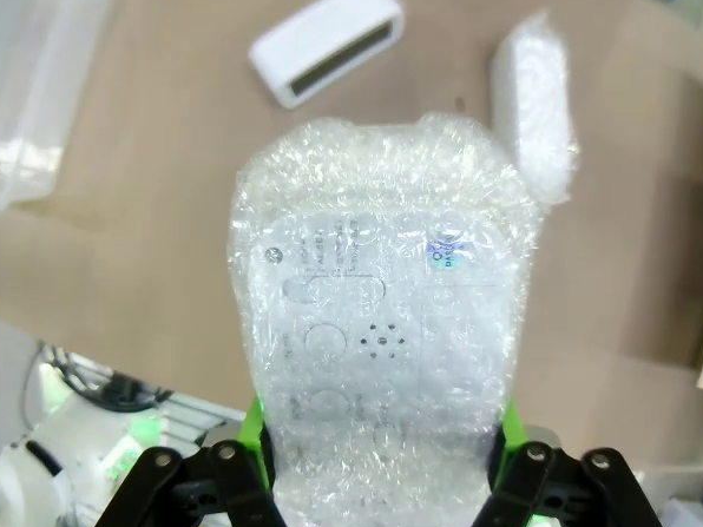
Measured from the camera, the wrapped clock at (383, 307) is 9.7 centimeters away.
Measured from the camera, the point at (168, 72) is 39.9 centimeters away.
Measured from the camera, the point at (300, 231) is 9.4 centimeters away.
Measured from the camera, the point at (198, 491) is 8.9 centimeters away.
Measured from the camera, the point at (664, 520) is 133.9 centimeters away.
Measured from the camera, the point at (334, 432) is 11.0 centimeters away.
